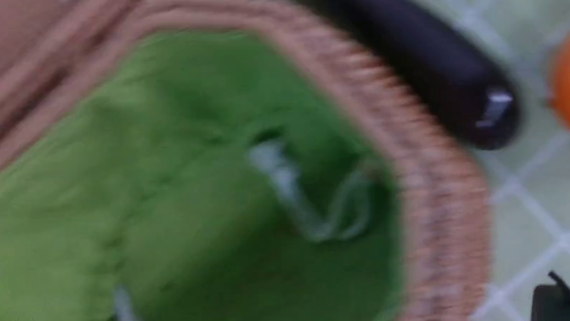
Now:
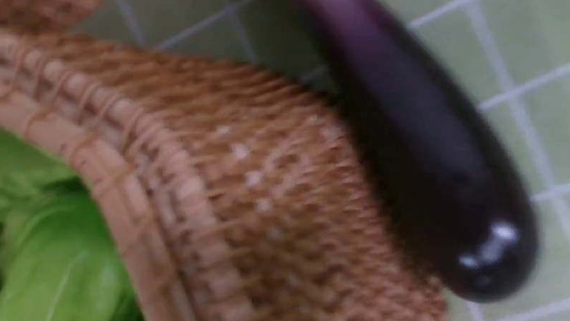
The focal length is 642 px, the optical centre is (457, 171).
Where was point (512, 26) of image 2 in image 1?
out of view
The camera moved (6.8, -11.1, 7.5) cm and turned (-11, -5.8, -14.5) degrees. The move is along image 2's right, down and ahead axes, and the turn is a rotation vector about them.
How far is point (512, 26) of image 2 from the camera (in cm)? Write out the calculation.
Same point in image 1: out of view, so can't triangulate
Depth ≈ 25.3 cm
